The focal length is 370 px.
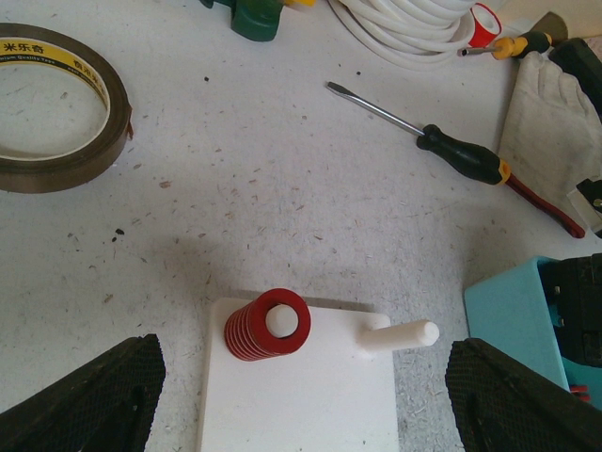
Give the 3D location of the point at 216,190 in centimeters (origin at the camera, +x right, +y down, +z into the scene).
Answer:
(-6.0, -2.7, 24.6)

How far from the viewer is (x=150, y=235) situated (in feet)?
0.714

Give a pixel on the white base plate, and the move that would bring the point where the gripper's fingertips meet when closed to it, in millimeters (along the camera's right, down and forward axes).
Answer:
[301, 405], offset (-4, 65, 110)

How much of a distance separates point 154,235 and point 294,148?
126mm

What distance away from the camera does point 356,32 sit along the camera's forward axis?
362mm

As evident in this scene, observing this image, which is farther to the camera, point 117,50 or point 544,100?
point 544,100

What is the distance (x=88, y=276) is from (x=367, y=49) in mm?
325

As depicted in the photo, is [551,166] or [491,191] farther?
[551,166]

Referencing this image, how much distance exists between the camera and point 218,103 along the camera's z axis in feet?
0.891

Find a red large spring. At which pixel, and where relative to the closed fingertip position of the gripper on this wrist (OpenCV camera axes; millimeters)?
[268,325], offset (-17, 7, 63)

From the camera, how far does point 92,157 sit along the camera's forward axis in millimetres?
201

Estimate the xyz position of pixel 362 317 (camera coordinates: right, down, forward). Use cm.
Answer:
(3.7, 5.7, 24.2)

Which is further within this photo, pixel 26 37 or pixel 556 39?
pixel 556 39

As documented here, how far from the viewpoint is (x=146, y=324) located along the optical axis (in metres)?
0.200

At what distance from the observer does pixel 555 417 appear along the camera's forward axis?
0.202ft

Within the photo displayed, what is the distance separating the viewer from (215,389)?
0.623ft

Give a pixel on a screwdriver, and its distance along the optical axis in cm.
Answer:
(452, 152), 34.3 cm

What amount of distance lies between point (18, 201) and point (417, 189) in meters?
0.288

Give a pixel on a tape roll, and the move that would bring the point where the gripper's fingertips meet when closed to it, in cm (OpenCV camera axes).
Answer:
[57, 104], offset (-15.3, -11.1, 12.6)

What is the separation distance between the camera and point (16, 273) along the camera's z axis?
0.602 feet

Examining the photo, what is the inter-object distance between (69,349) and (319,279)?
0.150m
